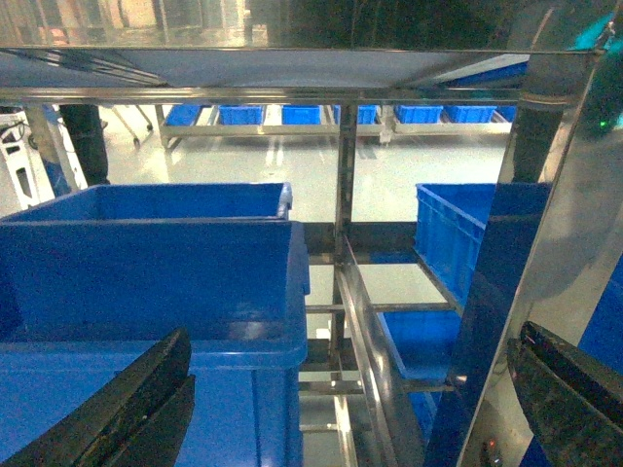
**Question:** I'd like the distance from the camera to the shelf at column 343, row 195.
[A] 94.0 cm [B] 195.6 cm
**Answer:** A

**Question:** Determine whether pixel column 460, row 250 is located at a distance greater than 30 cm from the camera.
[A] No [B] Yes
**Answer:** B

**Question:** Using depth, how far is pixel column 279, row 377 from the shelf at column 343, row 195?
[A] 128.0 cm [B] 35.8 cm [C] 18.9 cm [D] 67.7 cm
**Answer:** D

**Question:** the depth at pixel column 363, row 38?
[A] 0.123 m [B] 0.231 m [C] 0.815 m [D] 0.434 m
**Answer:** A

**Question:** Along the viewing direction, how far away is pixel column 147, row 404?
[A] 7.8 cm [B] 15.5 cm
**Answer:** A

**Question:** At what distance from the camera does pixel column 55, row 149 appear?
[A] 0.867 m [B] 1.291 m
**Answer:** A

